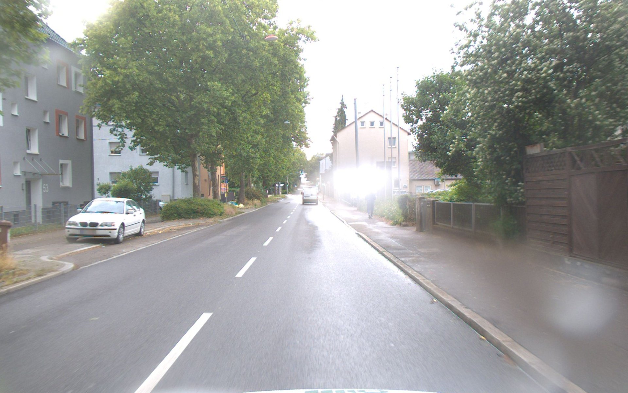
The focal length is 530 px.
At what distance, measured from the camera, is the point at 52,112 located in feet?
98.1

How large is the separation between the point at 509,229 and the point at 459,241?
3.74 m

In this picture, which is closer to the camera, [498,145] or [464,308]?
[464,308]

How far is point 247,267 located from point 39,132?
22461 mm

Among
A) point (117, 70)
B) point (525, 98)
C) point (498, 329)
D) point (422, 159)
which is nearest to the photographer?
point (498, 329)

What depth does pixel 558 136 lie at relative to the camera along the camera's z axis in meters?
10.5

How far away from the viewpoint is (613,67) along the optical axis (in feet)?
32.2

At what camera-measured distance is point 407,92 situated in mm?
15652

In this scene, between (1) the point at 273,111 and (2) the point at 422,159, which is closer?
(2) the point at 422,159

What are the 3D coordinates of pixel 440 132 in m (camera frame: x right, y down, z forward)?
(3.36, -1.61, 14.68)

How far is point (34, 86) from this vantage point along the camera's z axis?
28.2 m

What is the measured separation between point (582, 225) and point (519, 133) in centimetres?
283

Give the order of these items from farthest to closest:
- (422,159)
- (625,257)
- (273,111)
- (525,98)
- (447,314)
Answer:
1. (273,111)
2. (422,159)
3. (525,98)
4. (625,257)
5. (447,314)

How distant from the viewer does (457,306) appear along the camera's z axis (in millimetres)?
7028

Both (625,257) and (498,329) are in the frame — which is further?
(625,257)

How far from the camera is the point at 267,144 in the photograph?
50.0 meters

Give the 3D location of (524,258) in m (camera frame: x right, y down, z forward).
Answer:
(4.21, 1.28, 10.84)

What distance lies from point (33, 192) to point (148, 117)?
7.77 metres

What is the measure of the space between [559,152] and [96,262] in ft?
31.9

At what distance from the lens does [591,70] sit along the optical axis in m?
10.5

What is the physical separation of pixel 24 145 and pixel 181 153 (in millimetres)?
9457

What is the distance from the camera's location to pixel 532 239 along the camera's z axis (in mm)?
10750

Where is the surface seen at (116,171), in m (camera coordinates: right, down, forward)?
(-18.34, -1.90, 47.91)
